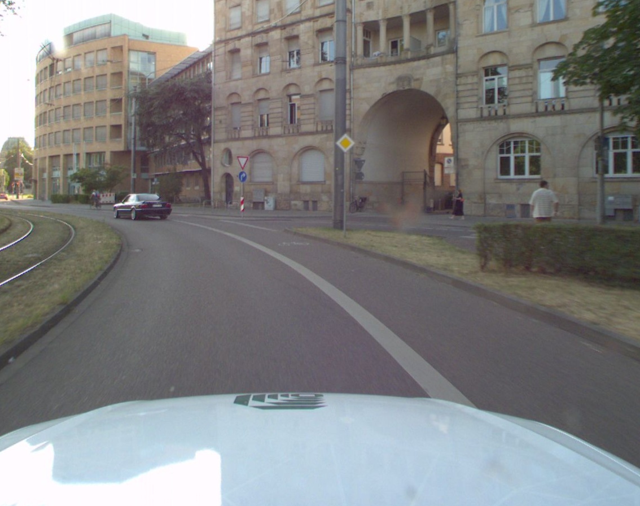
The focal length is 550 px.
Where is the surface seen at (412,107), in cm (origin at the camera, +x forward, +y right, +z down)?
(3978, 661, -1053)

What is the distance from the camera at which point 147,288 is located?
337 inches

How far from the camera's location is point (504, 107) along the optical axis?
30.9 m

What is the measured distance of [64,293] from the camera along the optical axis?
7.12 meters

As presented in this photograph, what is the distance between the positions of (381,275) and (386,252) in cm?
248

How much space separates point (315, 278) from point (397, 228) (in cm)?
1345

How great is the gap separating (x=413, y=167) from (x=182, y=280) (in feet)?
119

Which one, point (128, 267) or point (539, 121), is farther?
point (539, 121)

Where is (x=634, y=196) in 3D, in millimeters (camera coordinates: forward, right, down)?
(27465, 14804, -2815)

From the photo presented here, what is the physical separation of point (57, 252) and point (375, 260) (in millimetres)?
7578

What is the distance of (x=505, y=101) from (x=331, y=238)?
64.0 ft

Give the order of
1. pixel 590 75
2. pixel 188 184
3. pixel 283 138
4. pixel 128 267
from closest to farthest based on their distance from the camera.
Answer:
pixel 128 267 → pixel 590 75 → pixel 283 138 → pixel 188 184

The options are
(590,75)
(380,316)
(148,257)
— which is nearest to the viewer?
(380,316)

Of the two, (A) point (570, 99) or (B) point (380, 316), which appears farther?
(A) point (570, 99)

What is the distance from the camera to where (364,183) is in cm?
3781

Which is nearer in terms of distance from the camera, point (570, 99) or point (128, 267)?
point (128, 267)

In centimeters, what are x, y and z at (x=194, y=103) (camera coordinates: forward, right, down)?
(4343, -1052, -1216)

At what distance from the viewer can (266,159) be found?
41318 mm

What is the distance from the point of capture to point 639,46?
15322 mm

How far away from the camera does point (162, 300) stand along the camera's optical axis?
7.44m

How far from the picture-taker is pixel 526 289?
25.2 ft

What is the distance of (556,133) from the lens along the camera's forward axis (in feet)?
95.5

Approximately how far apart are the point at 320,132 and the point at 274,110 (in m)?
4.66
